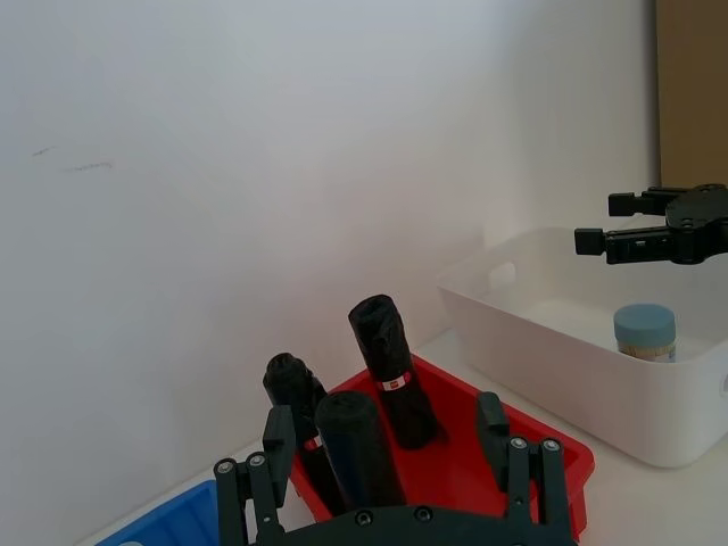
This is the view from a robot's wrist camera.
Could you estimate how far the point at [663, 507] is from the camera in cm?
33.4 cm
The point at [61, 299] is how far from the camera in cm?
41.8 cm
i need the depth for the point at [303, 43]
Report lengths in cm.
48.8 cm
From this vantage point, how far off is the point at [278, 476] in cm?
15.7 cm
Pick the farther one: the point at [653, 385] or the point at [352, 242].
the point at [352, 242]
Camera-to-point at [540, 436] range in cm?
34.1 cm
